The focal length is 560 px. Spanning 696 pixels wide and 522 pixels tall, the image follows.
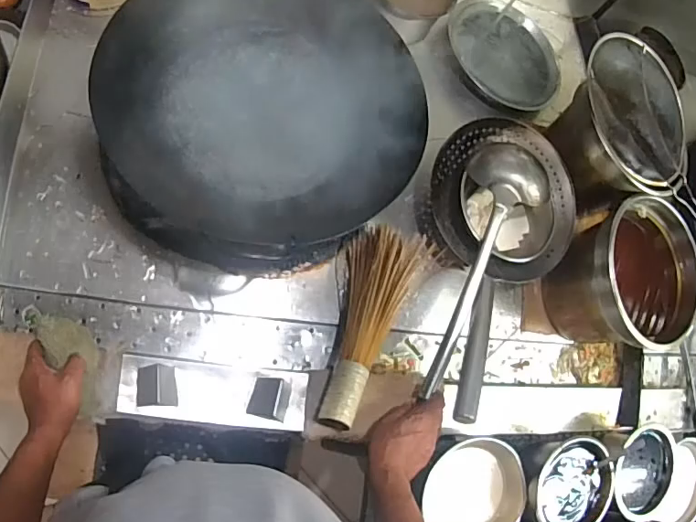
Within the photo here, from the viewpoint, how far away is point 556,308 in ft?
3.00

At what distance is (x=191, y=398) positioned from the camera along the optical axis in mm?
699

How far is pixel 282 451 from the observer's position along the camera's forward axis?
1.41 meters

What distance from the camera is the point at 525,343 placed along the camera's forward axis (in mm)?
913

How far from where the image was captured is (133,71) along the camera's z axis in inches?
26.00

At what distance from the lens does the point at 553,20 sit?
109.8cm

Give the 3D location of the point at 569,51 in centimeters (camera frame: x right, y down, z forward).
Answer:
(50.7, -44.1, 110.7)

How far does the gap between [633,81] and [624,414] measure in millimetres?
554

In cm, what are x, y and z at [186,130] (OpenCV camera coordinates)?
(-21.0, -17.5, 71.2)

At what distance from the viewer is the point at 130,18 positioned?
2.132 ft

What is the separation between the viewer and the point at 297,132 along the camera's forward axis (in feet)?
2.48

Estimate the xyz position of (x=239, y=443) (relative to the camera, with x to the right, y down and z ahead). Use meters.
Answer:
(-0.259, 0.463, 1.353)

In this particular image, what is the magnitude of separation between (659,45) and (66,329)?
1.28 metres

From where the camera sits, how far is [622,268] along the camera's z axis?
2.41 metres
